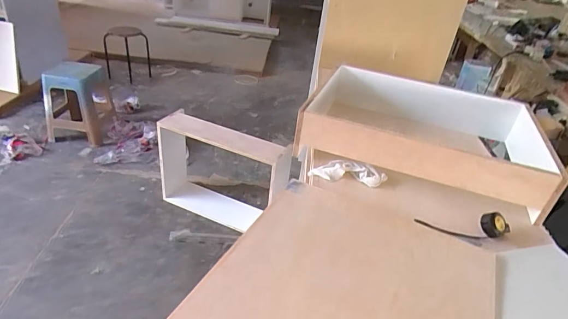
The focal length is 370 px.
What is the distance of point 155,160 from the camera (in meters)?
2.37

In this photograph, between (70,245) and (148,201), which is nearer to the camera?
(70,245)

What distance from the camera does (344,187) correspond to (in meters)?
1.00

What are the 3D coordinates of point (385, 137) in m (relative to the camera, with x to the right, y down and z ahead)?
(0.264, -0.056, 0.970)

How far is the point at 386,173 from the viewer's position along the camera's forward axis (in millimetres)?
1010

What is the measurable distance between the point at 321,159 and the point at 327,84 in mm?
251

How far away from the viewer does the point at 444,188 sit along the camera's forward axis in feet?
3.17

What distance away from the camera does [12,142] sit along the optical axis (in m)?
2.33

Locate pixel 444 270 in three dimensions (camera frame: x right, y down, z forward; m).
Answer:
(0.326, 0.226, 0.759)

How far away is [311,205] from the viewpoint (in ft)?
2.92

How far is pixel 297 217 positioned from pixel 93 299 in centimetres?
112.5

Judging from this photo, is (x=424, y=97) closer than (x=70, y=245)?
Yes

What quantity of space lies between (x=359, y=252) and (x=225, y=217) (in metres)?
1.35

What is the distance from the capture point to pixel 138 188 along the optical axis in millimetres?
2158

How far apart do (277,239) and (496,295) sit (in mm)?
440

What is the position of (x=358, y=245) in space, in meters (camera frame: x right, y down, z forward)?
(0.157, 0.182, 0.787)

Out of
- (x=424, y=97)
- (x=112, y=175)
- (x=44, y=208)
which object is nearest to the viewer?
(x=424, y=97)

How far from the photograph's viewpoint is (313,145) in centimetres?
106.2

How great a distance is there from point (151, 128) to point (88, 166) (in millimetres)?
444

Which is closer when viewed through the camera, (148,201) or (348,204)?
(348,204)

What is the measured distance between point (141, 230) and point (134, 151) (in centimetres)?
70.1

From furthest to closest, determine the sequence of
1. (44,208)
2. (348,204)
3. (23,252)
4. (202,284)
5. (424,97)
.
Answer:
(44,208)
(23,252)
(424,97)
(348,204)
(202,284)

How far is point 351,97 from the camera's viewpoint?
140.0 cm
